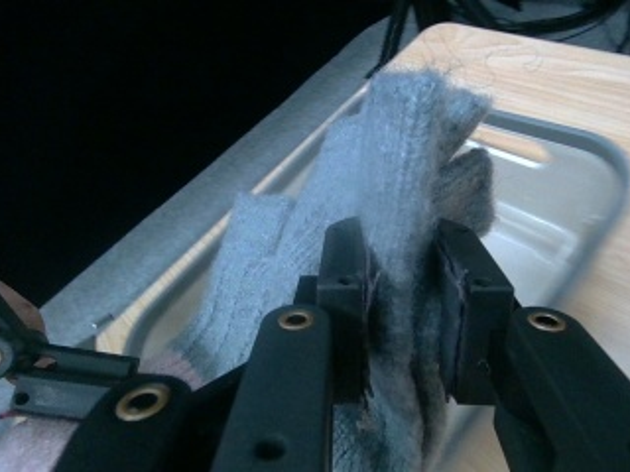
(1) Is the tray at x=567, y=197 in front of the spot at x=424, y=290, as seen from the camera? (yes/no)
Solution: No
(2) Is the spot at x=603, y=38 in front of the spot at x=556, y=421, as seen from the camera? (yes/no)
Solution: No
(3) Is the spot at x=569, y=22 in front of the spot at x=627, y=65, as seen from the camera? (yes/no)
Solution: No
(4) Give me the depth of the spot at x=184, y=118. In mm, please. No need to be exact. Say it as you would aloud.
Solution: One thousand two hundred sixty-seven millimetres
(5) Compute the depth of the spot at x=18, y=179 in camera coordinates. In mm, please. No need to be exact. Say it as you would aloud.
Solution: One thousand one hundred fifteen millimetres
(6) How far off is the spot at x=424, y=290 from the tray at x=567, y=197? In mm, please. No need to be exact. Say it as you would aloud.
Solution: Two hundred seventeen millimetres
